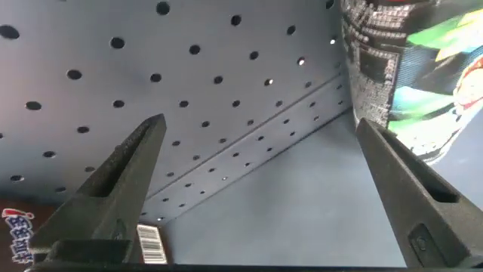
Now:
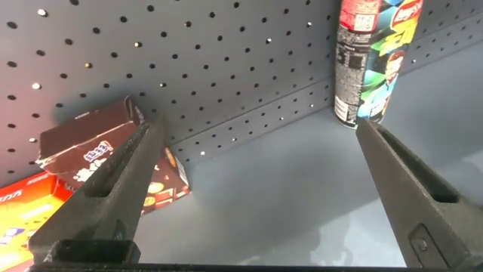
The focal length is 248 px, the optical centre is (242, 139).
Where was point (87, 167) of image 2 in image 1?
out of view
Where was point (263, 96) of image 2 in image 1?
[253, 116]
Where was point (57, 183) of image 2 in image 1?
out of view
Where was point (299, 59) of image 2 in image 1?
[311, 37]
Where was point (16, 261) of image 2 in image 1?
out of view
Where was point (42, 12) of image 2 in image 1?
out of view
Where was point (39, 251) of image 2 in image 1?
on the gripper
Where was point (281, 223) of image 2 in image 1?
out of view
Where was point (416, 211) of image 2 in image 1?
on the gripper
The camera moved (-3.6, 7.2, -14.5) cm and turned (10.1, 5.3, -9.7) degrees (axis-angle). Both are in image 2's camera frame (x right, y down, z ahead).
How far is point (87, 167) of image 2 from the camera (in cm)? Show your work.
Match in image 1: out of view, so can't triangulate
Depth by eye ≈ 24.3 cm
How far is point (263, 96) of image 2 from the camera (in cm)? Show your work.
Match in image 1: (253, 116)
Lens distortion: small
Without the rotation = (253, 116) rotated by (-10.1, -5.3, 9.7) degrees = (230, 160)
Parallax in y = 160 − 96 = 64 px
Pixels from centre = 160 − 139 = 21 px
Depth = (focal length × move down − pixels from centre × move ahead) / parallax = (248 × 7.2 − 21 × (-14.5)) / 64 = (1785.6 − (-304.5)) / 64 = 2090.1 / 64 = 32.7 cm
